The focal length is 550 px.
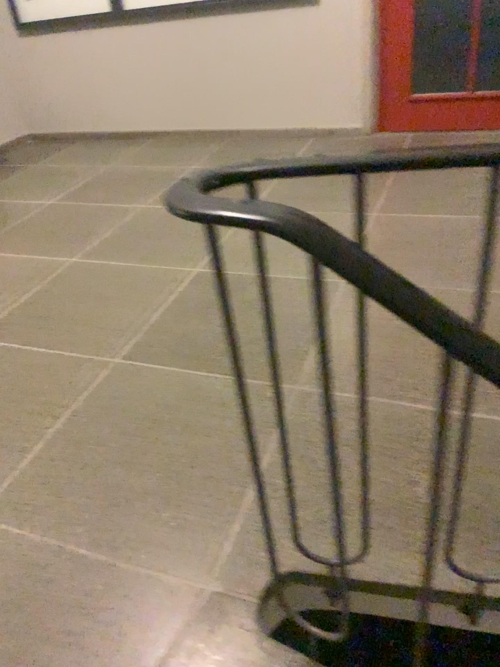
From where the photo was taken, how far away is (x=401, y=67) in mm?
3631

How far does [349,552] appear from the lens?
4.11ft

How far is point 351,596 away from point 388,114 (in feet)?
11.0

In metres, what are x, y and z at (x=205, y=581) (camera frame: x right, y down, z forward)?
(-0.10, 0.57, 1.23)

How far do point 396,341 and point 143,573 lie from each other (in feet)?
3.53

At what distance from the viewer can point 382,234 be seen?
8.42 ft

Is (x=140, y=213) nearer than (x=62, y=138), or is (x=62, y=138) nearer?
(x=140, y=213)

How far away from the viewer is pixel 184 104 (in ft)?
14.0

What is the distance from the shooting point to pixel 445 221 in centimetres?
259

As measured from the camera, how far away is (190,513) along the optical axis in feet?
4.51

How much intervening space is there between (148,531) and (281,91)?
11.2 ft

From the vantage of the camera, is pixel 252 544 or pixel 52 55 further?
pixel 52 55

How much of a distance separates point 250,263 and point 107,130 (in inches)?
112

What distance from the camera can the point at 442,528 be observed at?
4.25 feet

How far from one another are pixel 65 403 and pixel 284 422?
0.73 metres

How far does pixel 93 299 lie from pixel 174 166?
5.71 feet

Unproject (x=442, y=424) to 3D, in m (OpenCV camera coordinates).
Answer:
(0.54, 0.27, 1.54)

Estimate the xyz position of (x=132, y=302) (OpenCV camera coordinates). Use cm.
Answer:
(-48, -10, 231)

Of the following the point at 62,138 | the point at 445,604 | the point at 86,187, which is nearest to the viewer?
the point at 445,604

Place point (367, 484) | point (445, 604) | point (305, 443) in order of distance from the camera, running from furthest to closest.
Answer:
point (305, 443) → point (367, 484) → point (445, 604)

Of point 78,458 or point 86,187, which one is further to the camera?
point 86,187

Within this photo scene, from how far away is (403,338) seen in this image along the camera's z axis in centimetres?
187

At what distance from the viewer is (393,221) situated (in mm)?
2670
